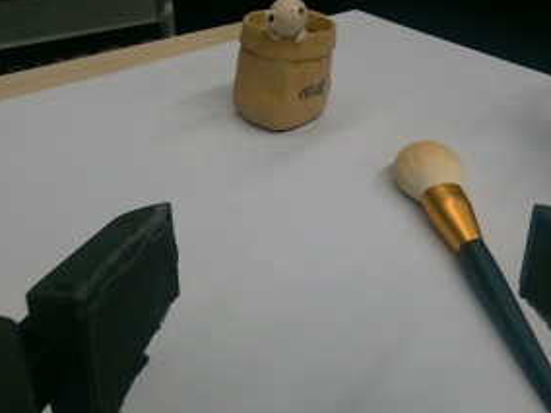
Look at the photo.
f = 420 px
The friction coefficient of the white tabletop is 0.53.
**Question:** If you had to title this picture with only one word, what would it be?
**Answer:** Tabletop

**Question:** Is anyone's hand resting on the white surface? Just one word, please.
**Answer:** No

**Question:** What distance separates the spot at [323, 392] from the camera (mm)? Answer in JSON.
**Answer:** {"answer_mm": 185}

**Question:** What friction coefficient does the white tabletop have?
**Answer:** It's 0.53.

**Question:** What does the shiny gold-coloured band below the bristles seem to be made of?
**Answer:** It looks like it's made of metal.

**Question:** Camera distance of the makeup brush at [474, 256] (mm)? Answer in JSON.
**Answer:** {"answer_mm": 228}

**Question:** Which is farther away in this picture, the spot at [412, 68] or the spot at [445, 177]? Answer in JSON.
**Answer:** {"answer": "spot at [412, 68]"}

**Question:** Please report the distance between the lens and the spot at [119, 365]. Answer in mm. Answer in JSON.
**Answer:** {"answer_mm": 75}

